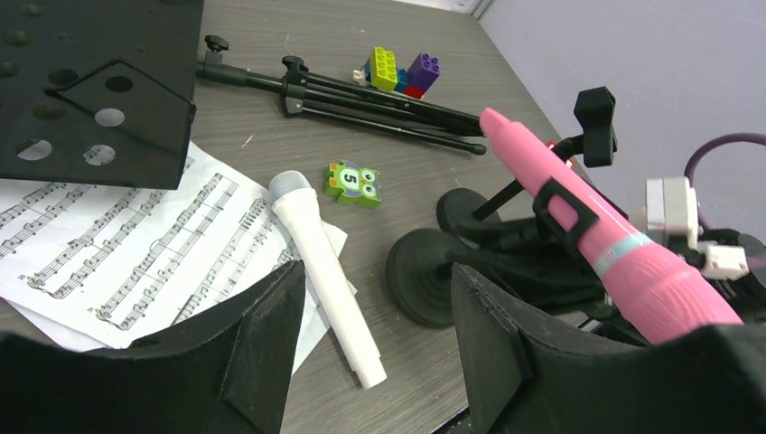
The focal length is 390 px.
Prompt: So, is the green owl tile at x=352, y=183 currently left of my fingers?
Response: yes

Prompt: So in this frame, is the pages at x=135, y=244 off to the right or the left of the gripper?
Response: left

